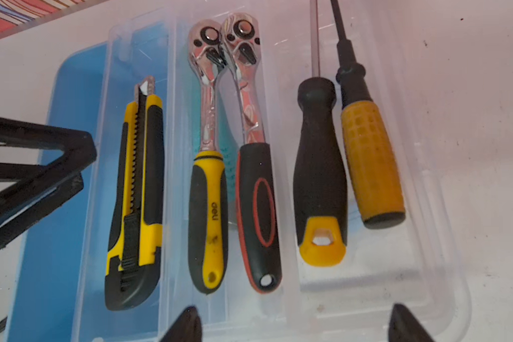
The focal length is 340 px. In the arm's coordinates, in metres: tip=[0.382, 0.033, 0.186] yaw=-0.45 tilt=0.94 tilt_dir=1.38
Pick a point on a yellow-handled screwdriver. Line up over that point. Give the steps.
Yellow-handled screwdriver: at (372, 164)
Going straight down, the gripper lands at: (363, 306)
Error right in the image ≈ 0.025 m
Error up in the image ≈ 0.056 m
Image right, in the arm's axes = (cos(yaw), sin(yaw)) = (cos(-0.45), sin(-0.45)) = (0.900, -0.435)
Image up, in the arm's axes = (-sin(yaw), cos(yaw)) = (0.435, 0.900)
Move = error right × image right + error up × image up = 0.025 × (0.900, -0.435) + 0.056 × (0.435, 0.900) = (0.047, 0.040) m
New position = tip + move = (0.382, 0.033) + (0.047, 0.040) = (0.429, 0.073) m
Length of the move = √(0.047² + 0.040²) = 0.062 m
Already lined up (within 0.02 m)? 0.062 ≥ 0.02, so no
